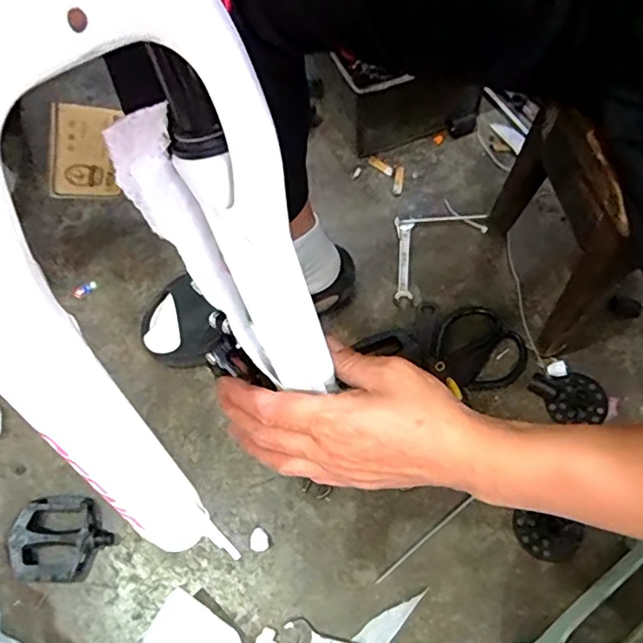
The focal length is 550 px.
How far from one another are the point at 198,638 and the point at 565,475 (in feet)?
1.41

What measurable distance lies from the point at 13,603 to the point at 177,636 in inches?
7.49

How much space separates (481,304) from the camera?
72.5cm

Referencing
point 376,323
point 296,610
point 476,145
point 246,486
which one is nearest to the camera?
point 296,610

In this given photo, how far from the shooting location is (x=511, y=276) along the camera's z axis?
2.454 feet

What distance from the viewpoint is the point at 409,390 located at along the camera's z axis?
33.4 cm

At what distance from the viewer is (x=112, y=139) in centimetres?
24.0

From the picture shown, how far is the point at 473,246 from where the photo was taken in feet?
2.54

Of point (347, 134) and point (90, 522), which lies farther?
point (347, 134)

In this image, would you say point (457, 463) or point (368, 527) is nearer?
point (457, 463)

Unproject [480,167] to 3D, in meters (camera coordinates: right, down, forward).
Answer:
(0.238, -0.223, 0.834)

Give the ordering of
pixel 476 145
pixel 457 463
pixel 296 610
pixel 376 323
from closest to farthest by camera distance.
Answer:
1. pixel 457 463
2. pixel 296 610
3. pixel 376 323
4. pixel 476 145

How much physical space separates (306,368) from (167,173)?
14.0cm

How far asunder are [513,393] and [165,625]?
466mm

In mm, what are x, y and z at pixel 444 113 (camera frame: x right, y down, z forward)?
(184, -300, 838)

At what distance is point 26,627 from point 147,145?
560mm

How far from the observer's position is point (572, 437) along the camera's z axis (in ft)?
0.98

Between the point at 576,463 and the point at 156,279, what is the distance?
61.5 cm

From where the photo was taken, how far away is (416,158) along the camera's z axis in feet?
2.79

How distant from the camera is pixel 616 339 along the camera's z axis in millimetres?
687

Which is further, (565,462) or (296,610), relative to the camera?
(296,610)

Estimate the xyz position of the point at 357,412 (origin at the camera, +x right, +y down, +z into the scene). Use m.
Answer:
(0.023, 0.055, 0.327)

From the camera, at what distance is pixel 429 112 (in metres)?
0.83
